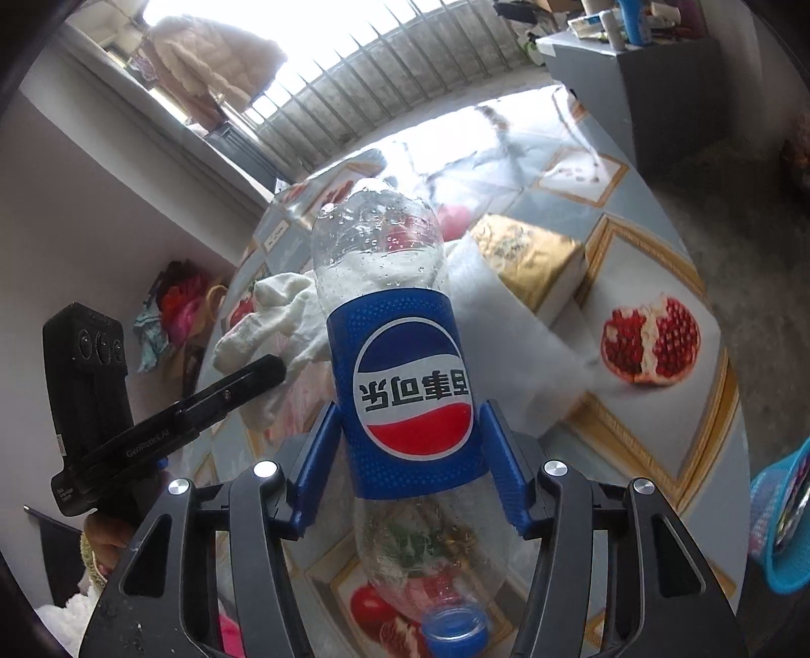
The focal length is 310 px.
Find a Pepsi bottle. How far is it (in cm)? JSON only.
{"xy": [434, 535], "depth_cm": 15.2}
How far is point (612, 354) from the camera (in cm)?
14.5
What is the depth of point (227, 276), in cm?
114.3
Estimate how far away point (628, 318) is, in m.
0.147
